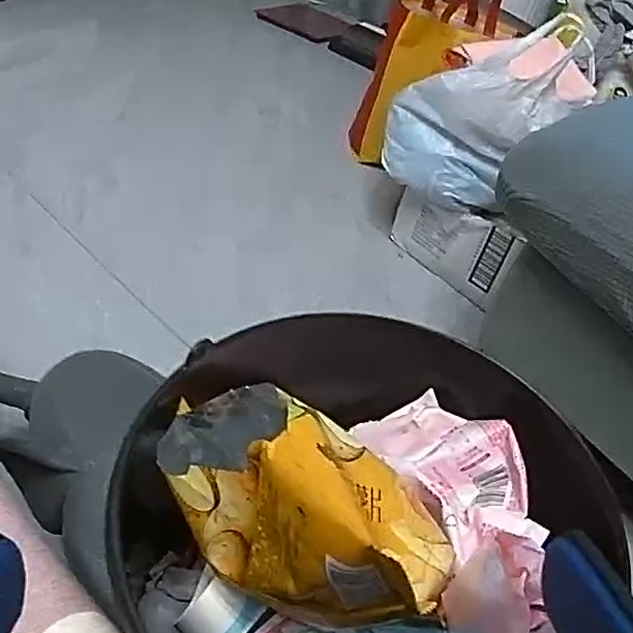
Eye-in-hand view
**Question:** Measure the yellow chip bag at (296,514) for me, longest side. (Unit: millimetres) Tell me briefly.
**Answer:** Around 130 millimetres long.

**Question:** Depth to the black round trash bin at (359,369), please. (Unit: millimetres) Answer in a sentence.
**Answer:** The black round trash bin at (359,369) sits about 330 millimetres away.

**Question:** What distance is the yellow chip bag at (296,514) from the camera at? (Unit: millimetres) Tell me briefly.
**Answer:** Approximately 207 millimetres.

